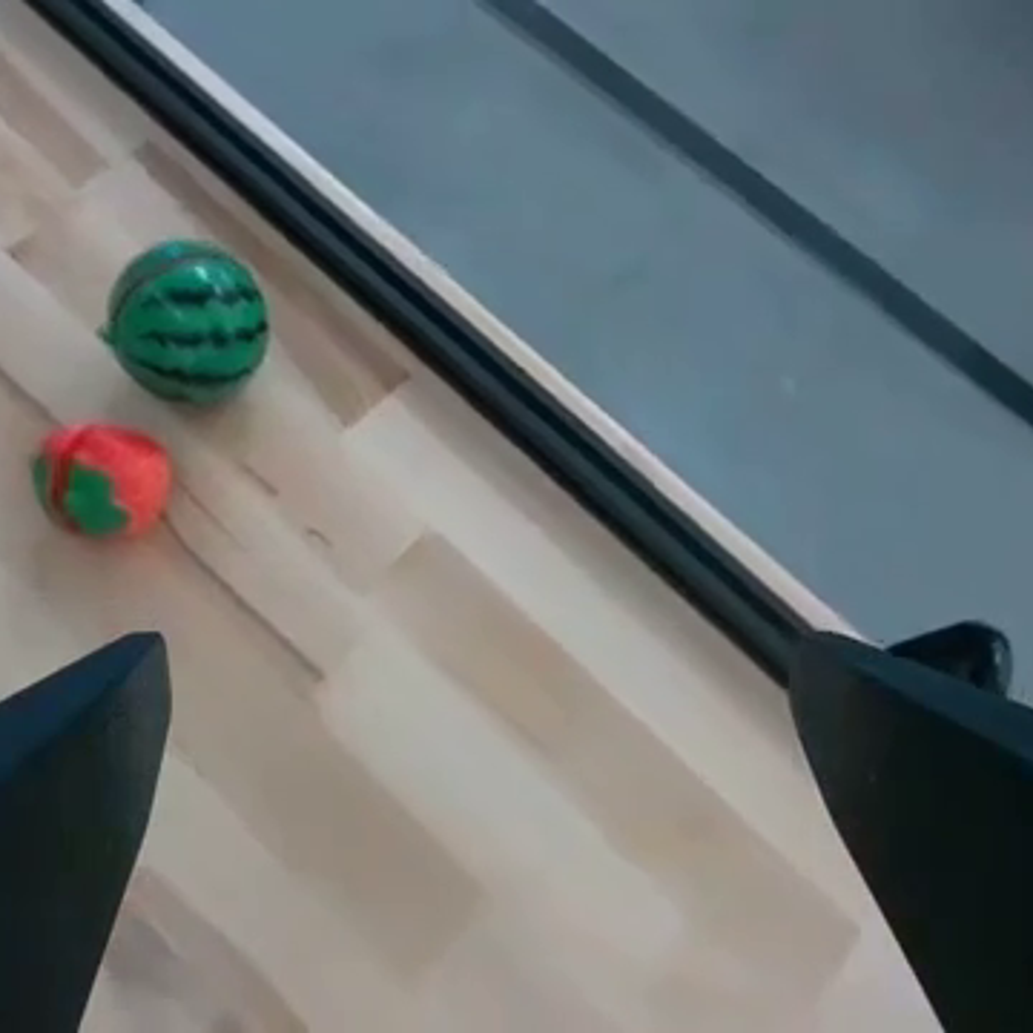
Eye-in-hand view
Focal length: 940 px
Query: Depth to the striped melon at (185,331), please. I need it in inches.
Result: About 13.6 inches from the camera.
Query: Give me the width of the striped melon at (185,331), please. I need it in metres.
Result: About 0.059 metres across.
